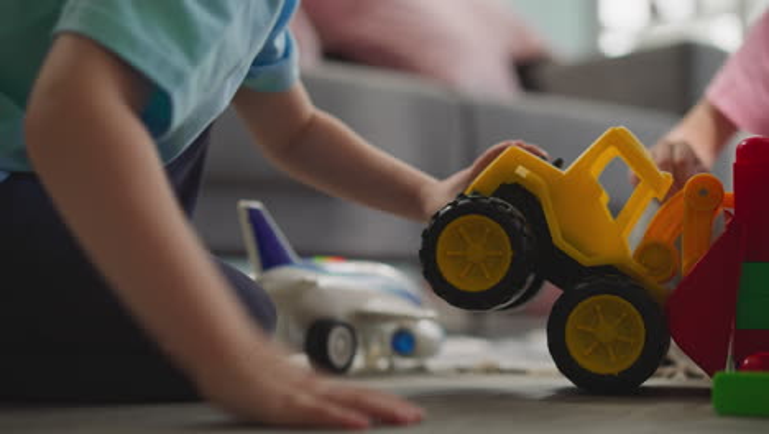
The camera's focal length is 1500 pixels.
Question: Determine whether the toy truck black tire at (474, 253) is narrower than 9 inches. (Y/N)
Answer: Y

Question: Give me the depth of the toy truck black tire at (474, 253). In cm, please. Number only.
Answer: 136.6

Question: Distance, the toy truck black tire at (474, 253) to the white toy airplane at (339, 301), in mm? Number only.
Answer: 403

